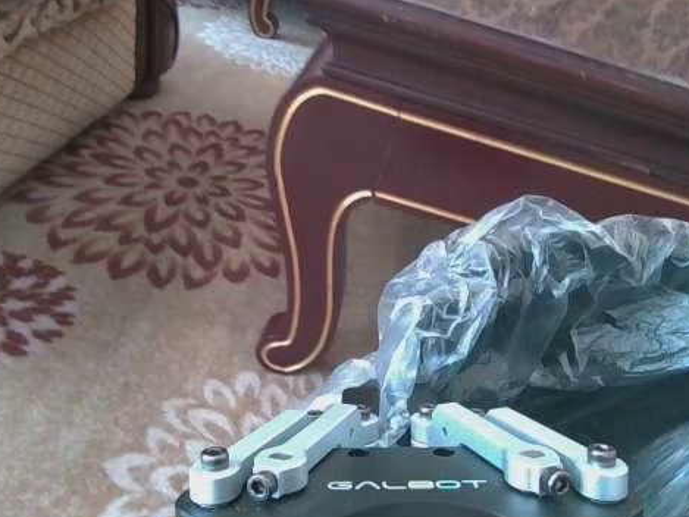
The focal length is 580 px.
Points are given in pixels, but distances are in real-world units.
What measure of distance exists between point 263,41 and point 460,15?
1378mm

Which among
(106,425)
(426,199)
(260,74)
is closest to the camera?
(426,199)

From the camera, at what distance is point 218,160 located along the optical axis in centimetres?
115.8

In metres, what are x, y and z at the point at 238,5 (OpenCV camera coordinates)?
(-0.352, -0.843, 1.931)

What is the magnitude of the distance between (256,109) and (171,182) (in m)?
0.391

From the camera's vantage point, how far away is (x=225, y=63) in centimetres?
153.1

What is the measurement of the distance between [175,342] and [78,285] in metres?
0.169

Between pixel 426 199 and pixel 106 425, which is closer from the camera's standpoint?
pixel 426 199

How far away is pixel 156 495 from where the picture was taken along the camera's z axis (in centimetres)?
61.5

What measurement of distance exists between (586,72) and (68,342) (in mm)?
666

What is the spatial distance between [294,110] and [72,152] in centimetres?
67.0

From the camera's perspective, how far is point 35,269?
32.39 inches

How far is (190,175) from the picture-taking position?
109.4 centimetres

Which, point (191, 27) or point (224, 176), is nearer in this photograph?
point (224, 176)

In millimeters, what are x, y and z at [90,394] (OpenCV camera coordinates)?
(-303, 162, 691)

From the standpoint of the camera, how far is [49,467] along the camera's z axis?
24.05 inches

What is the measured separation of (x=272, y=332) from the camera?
760 mm

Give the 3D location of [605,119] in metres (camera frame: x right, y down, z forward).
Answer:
(0.231, -0.123, 0.504)

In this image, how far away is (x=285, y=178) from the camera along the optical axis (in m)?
0.609

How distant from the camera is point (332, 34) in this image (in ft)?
1.640

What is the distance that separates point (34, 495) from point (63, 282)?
32.0 cm

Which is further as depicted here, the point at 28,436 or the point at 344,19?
the point at 28,436

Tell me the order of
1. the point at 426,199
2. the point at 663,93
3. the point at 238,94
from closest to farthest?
the point at 663,93 → the point at 426,199 → the point at 238,94
